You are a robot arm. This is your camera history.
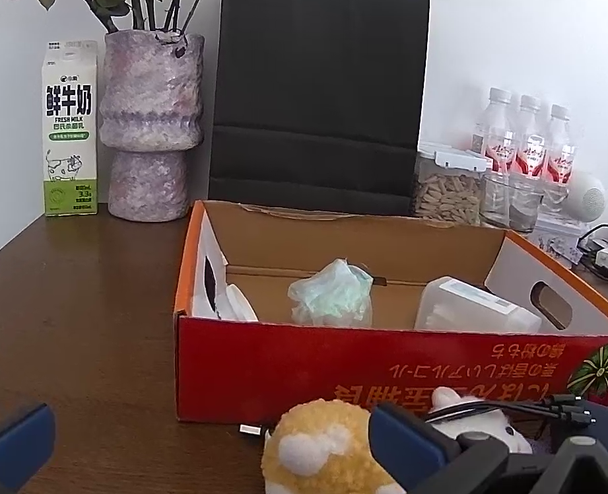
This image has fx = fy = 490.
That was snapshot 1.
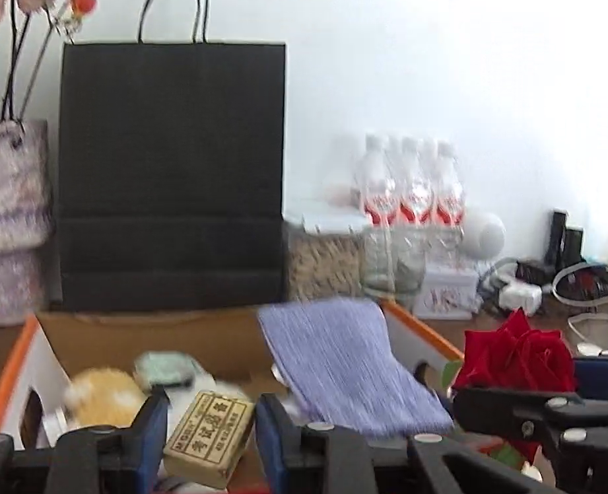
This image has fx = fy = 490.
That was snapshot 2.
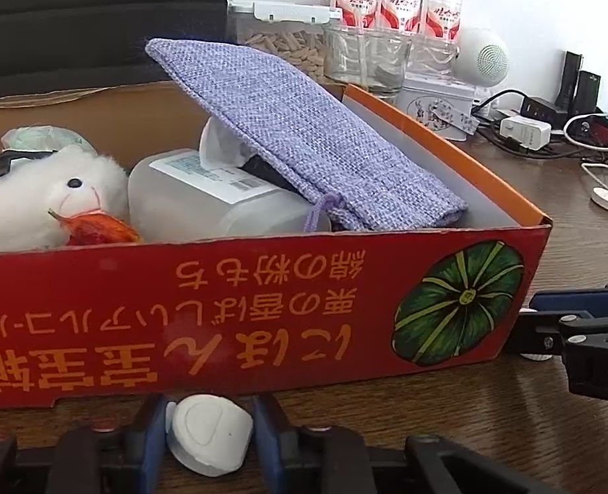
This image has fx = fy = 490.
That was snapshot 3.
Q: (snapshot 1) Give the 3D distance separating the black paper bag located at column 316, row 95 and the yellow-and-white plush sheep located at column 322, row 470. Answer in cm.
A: 47.8 cm
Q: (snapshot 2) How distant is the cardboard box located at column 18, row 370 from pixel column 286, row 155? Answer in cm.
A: 47.9 cm
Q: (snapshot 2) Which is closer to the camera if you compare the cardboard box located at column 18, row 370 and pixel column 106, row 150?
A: the cardboard box located at column 18, row 370
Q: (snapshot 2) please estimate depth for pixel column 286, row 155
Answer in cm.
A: 68.3 cm
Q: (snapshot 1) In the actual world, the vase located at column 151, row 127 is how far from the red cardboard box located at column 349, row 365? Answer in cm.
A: 41.3 cm
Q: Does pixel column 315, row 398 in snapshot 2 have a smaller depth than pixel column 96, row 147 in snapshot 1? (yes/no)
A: yes
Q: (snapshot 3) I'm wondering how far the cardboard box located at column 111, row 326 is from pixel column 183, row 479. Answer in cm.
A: 5.5 cm
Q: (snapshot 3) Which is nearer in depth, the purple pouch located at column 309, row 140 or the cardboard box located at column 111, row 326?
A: the cardboard box
